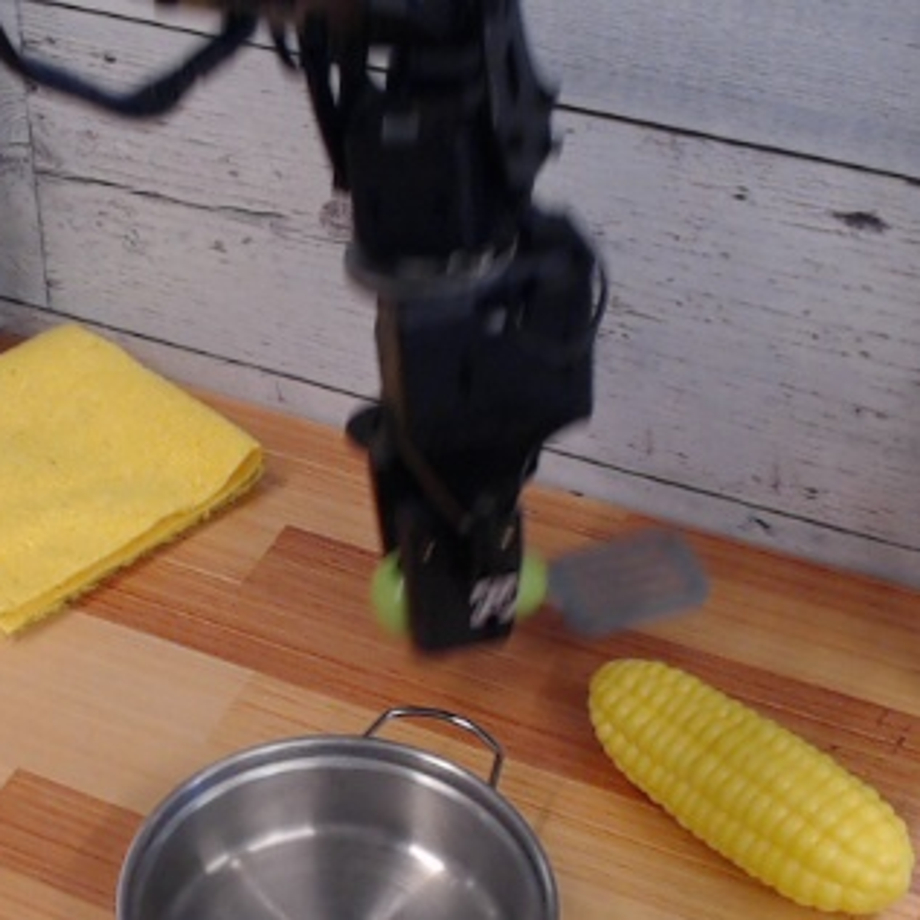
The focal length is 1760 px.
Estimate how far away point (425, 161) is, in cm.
38.7
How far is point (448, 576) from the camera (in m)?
0.44
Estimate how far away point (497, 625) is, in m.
0.47
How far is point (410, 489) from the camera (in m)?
0.48
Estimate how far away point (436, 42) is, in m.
0.36
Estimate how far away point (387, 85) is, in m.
0.40
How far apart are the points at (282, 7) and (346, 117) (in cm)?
4.8
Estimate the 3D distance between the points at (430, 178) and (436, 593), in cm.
10.4
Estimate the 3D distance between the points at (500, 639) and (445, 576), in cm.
3.6
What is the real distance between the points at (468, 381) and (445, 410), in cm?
0.9
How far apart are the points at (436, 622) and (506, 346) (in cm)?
7.4
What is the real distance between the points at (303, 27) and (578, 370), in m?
0.11
